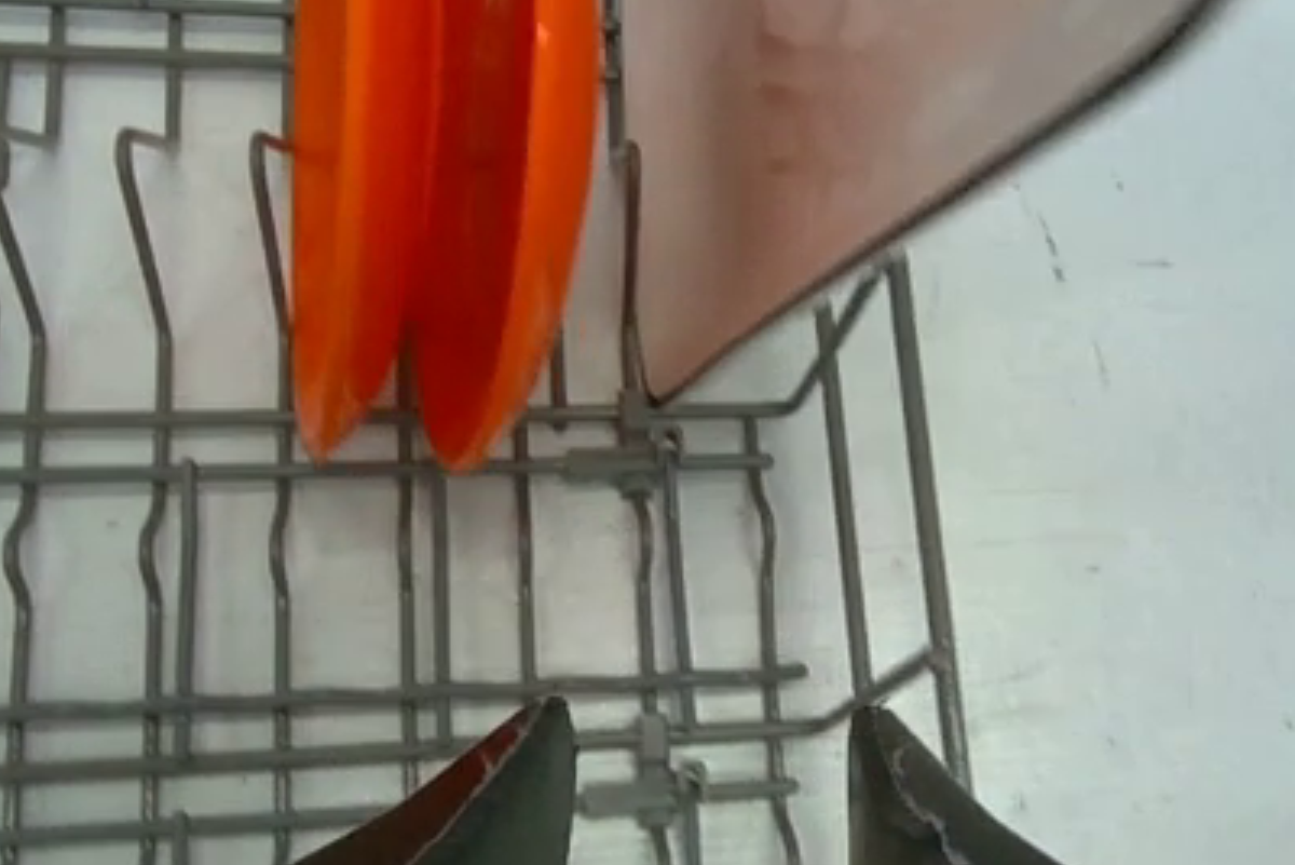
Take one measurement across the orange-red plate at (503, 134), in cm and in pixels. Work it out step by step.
True span ≈ 2.5 cm
Opposite edges: (439, 132), (591, 139)
Span in pixels = √((591 - 439)² + (139 - 132)²) = 152 px
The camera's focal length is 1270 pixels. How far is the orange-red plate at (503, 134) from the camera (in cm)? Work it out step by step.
Distance from the camera = focal length × true span / span in pixels = 1270 × 2.5 / 152 = 20.9 cm
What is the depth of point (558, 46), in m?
0.200
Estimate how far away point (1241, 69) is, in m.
0.400
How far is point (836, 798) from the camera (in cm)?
32.0
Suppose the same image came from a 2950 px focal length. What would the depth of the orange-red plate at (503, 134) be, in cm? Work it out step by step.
Distance from the camera = focal length × true span / span in pixels = 2950 × 2.5 / 152 = 48.5 cm
